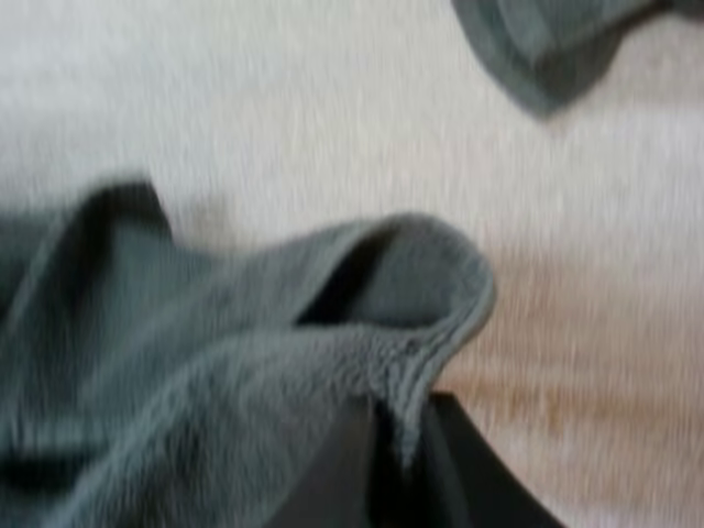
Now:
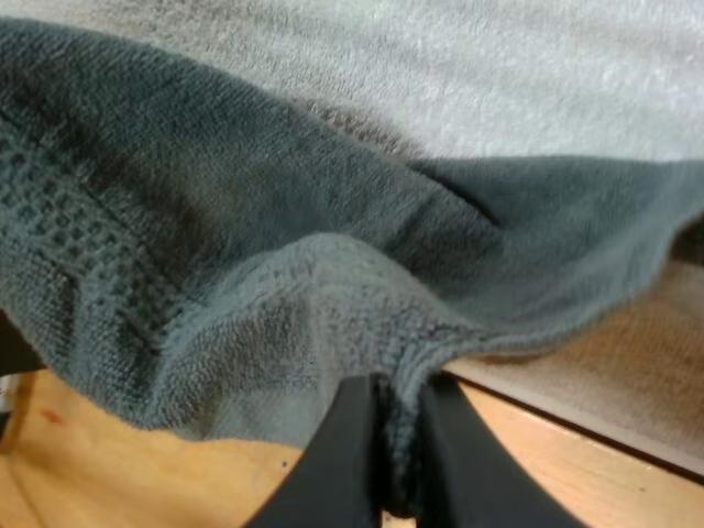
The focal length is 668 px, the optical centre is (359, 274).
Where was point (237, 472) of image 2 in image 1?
out of view
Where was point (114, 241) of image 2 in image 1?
out of view
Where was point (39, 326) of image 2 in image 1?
out of view
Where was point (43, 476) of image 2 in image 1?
out of view
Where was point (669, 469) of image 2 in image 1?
out of view
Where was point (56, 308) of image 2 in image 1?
out of view
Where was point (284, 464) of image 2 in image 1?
out of view
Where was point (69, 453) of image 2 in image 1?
out of view
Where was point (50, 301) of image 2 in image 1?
out of view
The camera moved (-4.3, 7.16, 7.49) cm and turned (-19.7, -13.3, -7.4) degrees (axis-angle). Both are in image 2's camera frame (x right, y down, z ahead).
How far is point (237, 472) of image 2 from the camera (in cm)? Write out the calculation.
In image 1: out of view, so can't triangulate
Depth ≈ 39.1 cm
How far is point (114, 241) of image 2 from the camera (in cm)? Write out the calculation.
In image 1: out of view, so can't triangulate
Depth ≈ 18.4 cm
